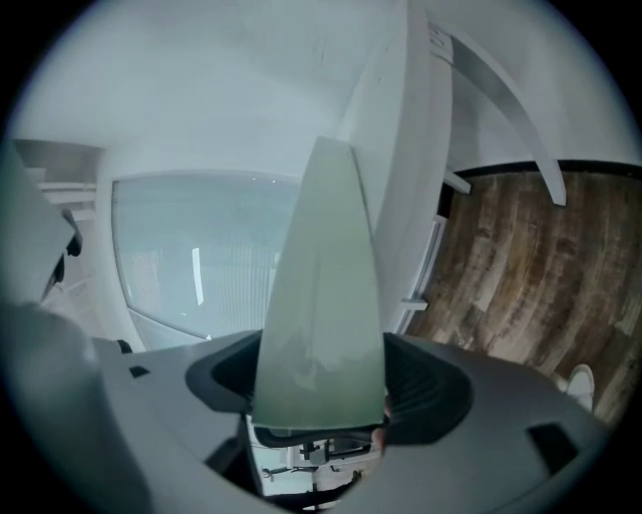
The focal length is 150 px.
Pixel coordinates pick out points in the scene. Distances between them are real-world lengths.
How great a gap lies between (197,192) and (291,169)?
1.739ft

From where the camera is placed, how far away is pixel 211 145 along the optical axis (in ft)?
1.796

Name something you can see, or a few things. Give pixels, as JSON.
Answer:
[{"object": "folder", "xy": [322, 300]}]

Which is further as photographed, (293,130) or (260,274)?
(260,274)

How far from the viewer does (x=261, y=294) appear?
82.4 centimetres

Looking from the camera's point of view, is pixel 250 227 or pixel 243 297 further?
pixel 243 297

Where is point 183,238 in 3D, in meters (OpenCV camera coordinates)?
(-0.825, -0.114, 0.696)

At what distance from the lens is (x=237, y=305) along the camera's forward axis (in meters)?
0.840

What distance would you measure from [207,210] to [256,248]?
34.4cm

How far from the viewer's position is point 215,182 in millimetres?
627

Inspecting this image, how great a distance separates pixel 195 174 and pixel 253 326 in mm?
968

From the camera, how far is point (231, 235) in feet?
2.343

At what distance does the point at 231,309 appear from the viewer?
84.9 centimetres

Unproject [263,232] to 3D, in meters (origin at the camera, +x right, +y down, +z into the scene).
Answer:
(-0.302, -0.127, 0.722)

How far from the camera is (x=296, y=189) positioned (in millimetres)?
671

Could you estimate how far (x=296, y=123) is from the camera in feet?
1.783

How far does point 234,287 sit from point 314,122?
37.37 inches
